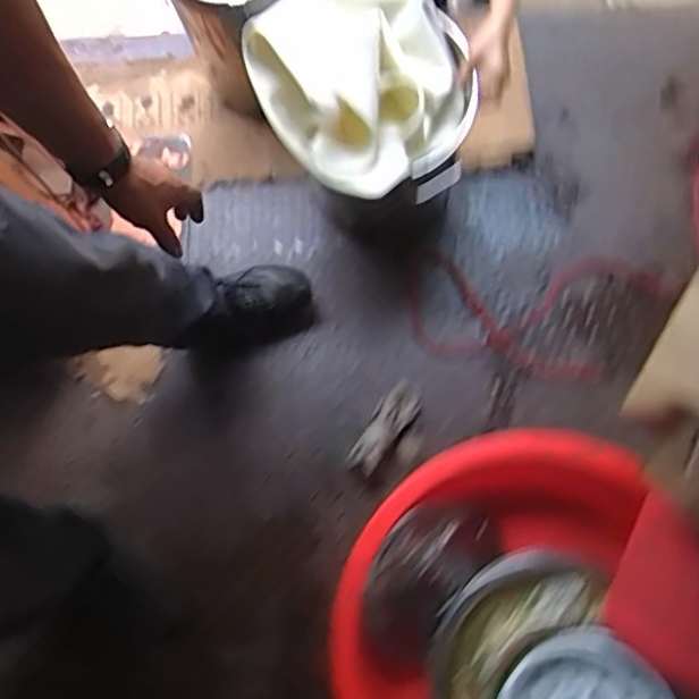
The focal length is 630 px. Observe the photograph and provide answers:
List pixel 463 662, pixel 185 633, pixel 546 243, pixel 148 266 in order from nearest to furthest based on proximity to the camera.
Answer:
pixel 148 266 → pixel 463 662 → pixel 185 633 → pixel 546 243

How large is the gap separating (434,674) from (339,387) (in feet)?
1.66

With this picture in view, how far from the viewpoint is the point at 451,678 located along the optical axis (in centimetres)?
97.0

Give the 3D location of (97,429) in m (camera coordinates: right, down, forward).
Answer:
(-0.465, 0.147, 1.170)

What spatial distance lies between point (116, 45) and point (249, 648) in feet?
4.22

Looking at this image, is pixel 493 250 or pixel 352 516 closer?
pixel 352 516

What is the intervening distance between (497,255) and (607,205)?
27.4 cm

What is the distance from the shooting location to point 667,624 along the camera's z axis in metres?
0.79

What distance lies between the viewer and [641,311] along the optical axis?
1.20 m

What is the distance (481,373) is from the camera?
3.882 ft

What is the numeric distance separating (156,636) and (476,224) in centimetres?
96.9

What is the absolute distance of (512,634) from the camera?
37.52 inches

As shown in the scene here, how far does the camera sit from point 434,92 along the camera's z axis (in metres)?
1.02

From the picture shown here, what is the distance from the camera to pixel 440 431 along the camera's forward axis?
45.93 inches

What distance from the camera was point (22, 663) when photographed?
3.359 ft

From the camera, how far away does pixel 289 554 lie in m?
1.15

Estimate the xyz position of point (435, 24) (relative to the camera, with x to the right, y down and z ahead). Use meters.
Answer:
(0.137, -0.519, 1.014)

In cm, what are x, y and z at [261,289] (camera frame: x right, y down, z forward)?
(-15.8, -10.7, 113.7)

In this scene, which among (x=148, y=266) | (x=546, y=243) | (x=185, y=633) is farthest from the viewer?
(x=546, y=243)

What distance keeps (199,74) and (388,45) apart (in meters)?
0.51

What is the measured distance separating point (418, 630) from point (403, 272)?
0.64 m

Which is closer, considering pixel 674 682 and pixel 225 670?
pixel 674 682

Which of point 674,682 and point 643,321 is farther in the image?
point 643,321
